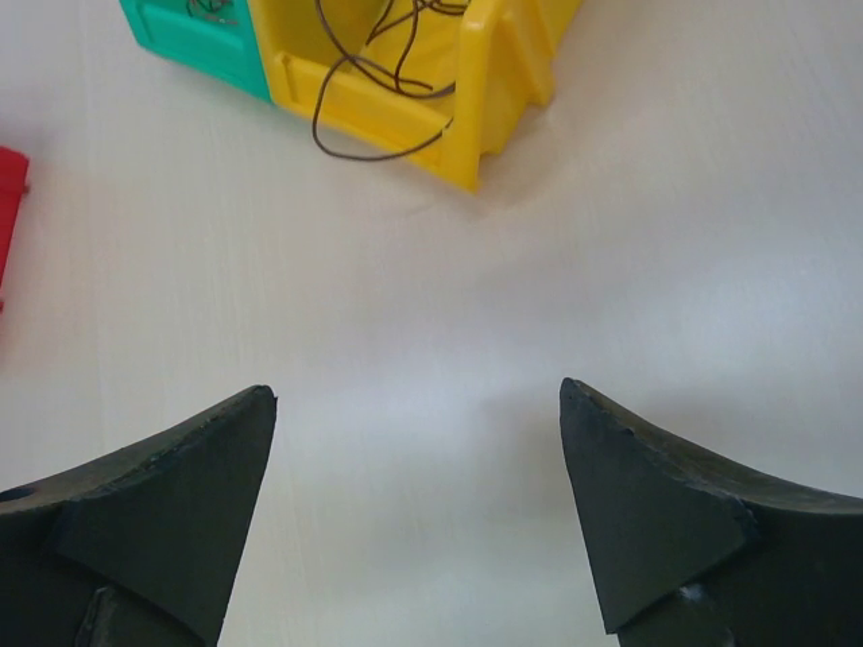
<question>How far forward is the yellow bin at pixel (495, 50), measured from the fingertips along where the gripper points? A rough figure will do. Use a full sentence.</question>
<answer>The approach-axis offset between the TCP and the yellow bin at pixel (495, 50) is 117 mm.</answer>
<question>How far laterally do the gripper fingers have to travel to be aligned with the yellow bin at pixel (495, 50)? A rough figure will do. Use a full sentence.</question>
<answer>The left/right displacement of the yellow bin at pixel (495, 50) relative to the tool tip is 28 mm right.</answer>
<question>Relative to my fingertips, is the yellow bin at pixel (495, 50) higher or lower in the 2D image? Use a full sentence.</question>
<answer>The yellow bin at pixel (495, 50) is higher in the 2D image.</answer>
